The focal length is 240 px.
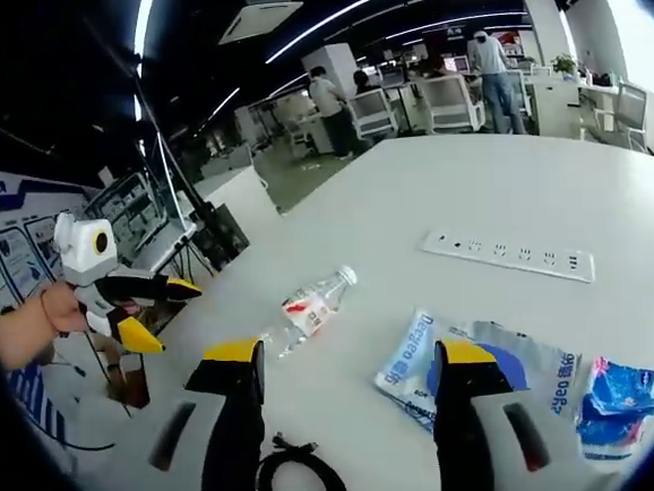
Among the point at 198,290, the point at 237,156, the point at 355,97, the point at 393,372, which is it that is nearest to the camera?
the point at 393,372

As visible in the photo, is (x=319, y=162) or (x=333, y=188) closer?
(x=333, y=188)

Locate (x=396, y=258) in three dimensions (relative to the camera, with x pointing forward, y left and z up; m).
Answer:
(0.376, -0.112, -0.022)

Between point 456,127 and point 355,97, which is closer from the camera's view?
point 456,127

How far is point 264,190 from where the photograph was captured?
2.025m

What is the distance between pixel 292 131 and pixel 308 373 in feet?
16.350

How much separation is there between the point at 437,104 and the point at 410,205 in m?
1.975

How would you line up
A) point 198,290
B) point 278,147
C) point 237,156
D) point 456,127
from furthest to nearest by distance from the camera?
point 278,147 > point 237,156 > point 456,127 > point 198,290

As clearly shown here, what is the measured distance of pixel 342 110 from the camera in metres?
3.100

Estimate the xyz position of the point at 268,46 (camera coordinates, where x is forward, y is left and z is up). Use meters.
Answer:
(3.506, 1.286, 4.001)

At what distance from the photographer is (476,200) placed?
0.396 metres

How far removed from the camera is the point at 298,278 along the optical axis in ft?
1.452

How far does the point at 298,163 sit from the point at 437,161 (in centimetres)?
407.8

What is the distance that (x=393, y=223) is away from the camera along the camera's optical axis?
1.492 feet

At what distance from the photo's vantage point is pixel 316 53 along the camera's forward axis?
4.117 metres

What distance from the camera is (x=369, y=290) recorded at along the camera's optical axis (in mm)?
349

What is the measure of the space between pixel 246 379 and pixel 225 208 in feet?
6.332

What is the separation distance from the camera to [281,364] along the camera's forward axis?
30.2 centimetres

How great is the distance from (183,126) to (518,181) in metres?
5.587

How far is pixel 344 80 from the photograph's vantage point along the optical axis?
431.0cm

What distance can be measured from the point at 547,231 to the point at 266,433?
498 mm

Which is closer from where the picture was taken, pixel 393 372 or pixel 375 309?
pixel 393 372

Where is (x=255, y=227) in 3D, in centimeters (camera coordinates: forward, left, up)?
(202.3, 62.8, 14.9)
